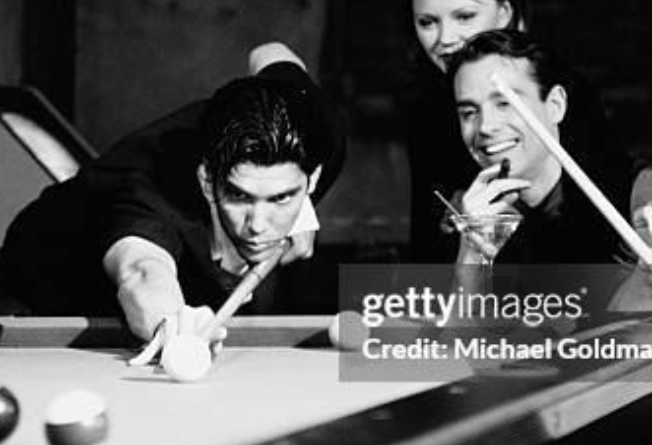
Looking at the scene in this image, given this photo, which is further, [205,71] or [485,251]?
[205,71]

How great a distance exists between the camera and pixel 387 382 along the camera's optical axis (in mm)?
1780

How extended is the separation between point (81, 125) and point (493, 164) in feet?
9.46

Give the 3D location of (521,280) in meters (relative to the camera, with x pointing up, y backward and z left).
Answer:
(-0.11, -2.84, -0.37)

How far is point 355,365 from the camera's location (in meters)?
2.00

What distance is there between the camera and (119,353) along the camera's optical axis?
2.21 m

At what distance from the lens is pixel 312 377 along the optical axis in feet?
6.21

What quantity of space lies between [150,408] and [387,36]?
3561 millimetres

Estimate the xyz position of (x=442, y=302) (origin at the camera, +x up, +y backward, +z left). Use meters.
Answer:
(-0.13, -2.51, -0.19)

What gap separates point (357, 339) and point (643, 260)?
41cm

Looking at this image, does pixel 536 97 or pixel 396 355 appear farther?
pixel 536 97

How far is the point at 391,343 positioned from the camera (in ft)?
6.84

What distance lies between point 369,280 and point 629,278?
1.58 meters

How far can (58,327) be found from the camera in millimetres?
2332

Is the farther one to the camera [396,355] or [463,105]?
[463,105]

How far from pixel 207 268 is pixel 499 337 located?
0.81 meters

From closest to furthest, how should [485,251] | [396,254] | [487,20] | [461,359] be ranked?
[461,359] → [485,251] → [487,20] → [396,254]

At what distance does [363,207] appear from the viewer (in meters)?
5.14

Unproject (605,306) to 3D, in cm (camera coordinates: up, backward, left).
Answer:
(-16, -282, -52)

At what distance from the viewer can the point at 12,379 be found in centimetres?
190

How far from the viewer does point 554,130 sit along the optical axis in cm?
292

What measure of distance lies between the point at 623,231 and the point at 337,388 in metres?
0.52

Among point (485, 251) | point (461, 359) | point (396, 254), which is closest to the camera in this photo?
point (461, 359)
